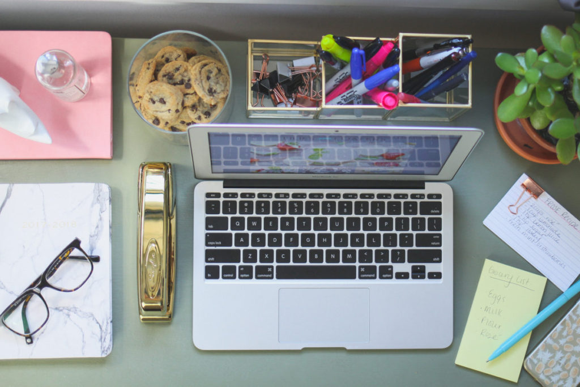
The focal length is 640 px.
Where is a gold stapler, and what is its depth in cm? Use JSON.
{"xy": [155, 242], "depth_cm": 70.8}
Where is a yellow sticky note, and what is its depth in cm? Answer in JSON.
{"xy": [499, 318], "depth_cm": 75.1}
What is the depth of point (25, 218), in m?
0.727
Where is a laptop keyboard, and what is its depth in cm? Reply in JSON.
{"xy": [322, 237], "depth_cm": 73.7}
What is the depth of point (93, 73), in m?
0.733
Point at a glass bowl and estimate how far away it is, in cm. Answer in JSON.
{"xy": [187, 47], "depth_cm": 72.5}
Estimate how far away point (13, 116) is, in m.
0.684
